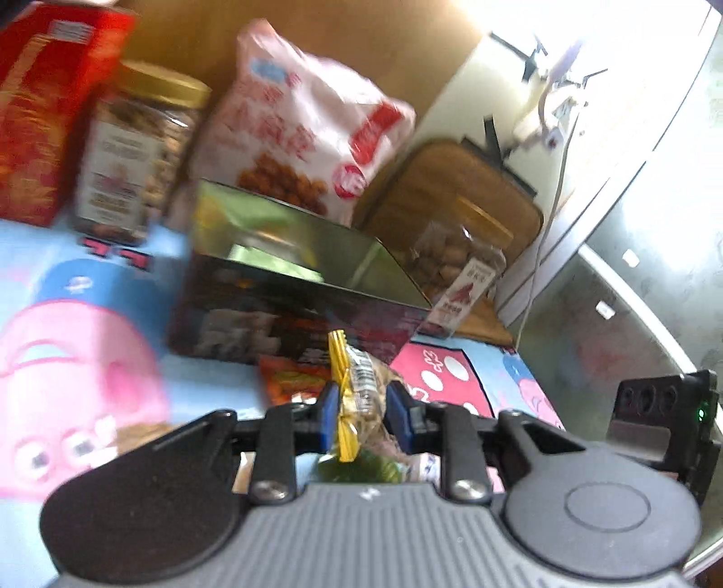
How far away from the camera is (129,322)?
0.196 metres

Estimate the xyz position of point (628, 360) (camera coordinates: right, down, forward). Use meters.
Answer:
(0.487, 0.093, 0.491)

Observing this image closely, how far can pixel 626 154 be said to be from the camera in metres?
0.505

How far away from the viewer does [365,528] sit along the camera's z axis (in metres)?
0.048

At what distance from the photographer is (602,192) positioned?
0.556 metres

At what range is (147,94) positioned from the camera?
0.588ft

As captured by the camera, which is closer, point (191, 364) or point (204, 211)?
point (191, 364)

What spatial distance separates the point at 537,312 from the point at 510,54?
511mm

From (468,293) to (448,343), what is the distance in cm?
8.2

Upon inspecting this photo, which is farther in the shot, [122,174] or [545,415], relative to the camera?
[545,415]

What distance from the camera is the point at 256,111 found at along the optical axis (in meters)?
0.274

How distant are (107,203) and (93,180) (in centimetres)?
2.6

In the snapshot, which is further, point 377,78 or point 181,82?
point 377,78

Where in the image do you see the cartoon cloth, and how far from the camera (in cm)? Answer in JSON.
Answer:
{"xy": [91, 289], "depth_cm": 18.9}

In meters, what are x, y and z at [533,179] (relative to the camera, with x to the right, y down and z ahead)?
(0.308, -0.245, 0.544)

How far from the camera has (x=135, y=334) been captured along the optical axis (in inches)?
7.58

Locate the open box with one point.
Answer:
[288, 271]

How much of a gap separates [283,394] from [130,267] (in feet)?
0.564

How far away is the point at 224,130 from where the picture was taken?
0.276 metres
